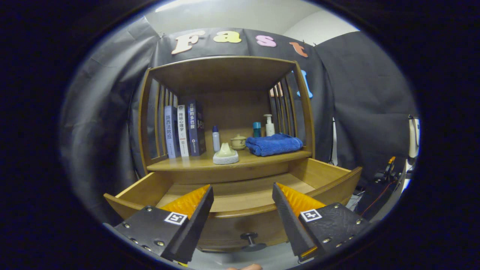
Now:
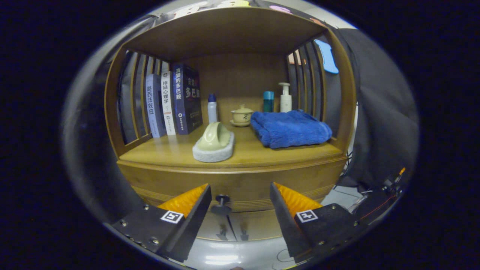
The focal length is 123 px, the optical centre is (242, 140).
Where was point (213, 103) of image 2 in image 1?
[216, 133]
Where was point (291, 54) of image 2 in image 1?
[271, 89]
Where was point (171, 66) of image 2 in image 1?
[180, 100]
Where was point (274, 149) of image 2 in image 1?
[264, 156]
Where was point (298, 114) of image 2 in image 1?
[279, 136]
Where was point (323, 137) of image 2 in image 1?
[296, 145]
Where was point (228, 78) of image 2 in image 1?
[226, 113]
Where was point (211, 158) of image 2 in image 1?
[227, 161]
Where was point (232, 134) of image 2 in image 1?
[236, 151]
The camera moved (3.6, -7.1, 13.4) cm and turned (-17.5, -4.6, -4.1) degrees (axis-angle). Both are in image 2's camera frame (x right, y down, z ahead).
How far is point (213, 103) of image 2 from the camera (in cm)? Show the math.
In image 1: (216, 133)
Lens distortion: too large to triangulate
Estimated depth ≈ 40.3 cm
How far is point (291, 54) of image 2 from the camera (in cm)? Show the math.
In image 1: (271, 89)
Lens distortion: too large to triangulate
Estimated depth ≈ 38.1 cm
